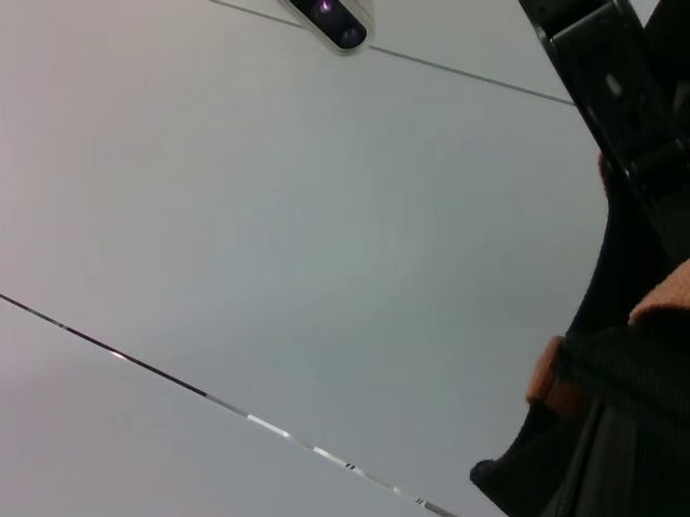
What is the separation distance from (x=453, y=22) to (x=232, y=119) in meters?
0.26

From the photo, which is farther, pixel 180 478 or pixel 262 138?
pixel 262 138

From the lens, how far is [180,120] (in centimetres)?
73.1

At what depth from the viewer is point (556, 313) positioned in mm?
588

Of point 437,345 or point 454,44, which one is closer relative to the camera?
point 437,345

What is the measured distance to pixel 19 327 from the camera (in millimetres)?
668

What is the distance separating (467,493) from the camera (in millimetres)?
545

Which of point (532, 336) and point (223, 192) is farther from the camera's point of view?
point (223, 192)

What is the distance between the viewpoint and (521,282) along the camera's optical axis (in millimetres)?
604

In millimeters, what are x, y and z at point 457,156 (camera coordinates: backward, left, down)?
(-664, -120, -105)

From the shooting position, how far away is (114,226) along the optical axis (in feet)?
2.28

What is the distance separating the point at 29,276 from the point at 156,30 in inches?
12.65

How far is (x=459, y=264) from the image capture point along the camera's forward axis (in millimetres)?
621

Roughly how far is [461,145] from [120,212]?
0.36 metres

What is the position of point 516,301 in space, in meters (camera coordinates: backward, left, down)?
(-0.598, -0.162, 0.037)

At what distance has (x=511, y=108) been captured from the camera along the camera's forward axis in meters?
0.68

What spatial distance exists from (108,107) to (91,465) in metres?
0.39

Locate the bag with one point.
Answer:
(637, 431)
